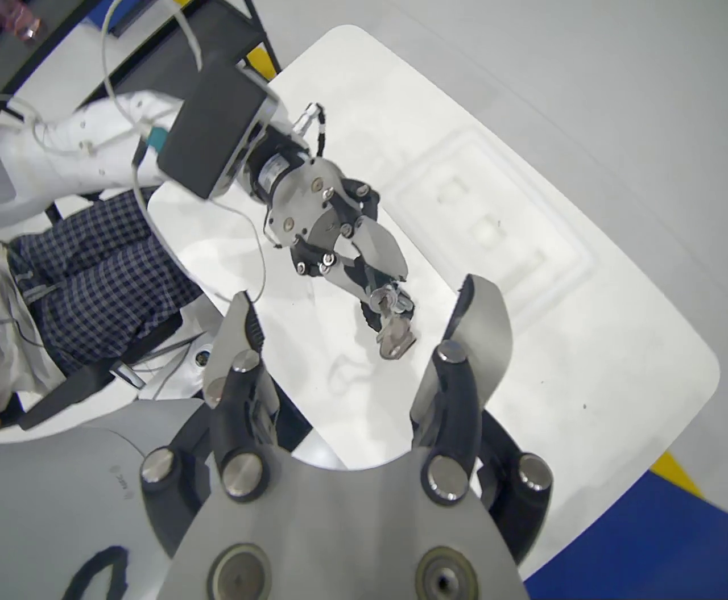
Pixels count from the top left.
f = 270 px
<question>How far does the camera sit from the point at (431,230) in inches?</question>
<answer>I'd say 18.0 in.</answer>
<question>The point at (71,258) or the point at (424,447), farther from camera?</question>
<answer>The point at (71,258) is more distant.</answer>
<question>Estimate depth: the point at (315,349). In inches, please.</question>
<answer>Its depth is about 19.2 in.</answer>
<question>For this image, is the camera closer to the point at (424,166) or not, when compared with the point at (140,450)?</question>
<answer>no</answer>
<question>What is the distance between the camera and the point at (536,103) in inches?</question>
<answer>The point at (536,103) sits about 43.0 in away.</answer>
